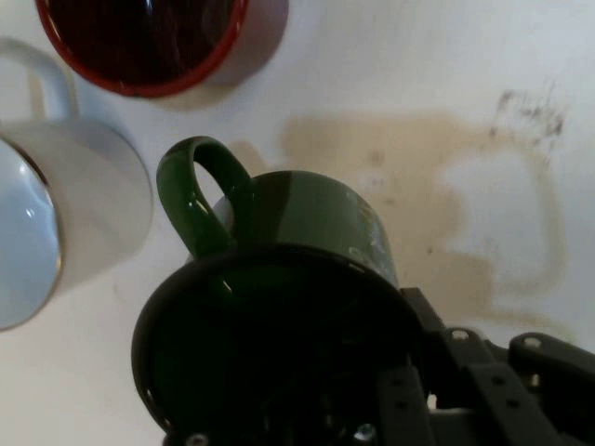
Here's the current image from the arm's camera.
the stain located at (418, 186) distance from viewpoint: 31.3 centimeters
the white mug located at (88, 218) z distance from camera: 28.5 centimeters
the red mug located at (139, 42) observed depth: 31.1 centimeters
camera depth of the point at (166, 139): 34.1 centimeters
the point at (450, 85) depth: 29.7 centimeters
